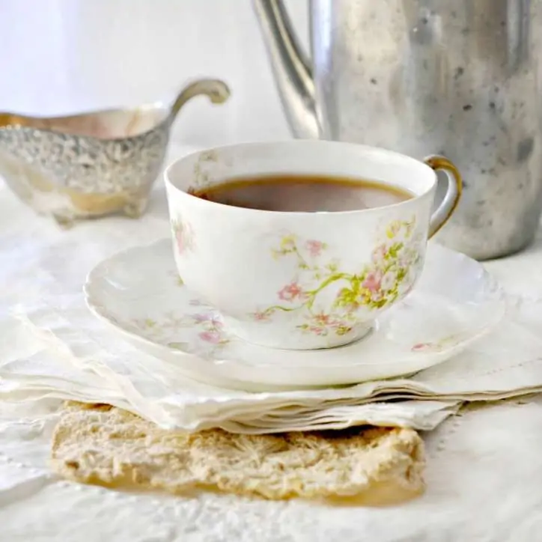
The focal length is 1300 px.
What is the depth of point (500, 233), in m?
0.555
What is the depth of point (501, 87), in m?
0.522
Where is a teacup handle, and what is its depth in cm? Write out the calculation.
Position in the image: (450, 192)
Edge pixels: (430, 238), (447, 158)
Apparent size = sqrt((447 - 430)^2 + (238 - 158)^2) = 82 px
True size ≈ 3.1 cm
Distance = focal length * true size / apparent size = 1300 * 3.1 / 82 = 49.1 cm
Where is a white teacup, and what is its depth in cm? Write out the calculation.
Position in the image: (302, 248)
Edge pixels: (174, 250), (442, 225)
Apparent size = sqrt((442 - 174)^2 + (250 - 225)^2) = 269 px
True size ≈ 8.9 cm
Distance = focal length * true size / apparent size = 1300 * 8.9 / 269 = 43.0 cm
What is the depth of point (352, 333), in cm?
44.9
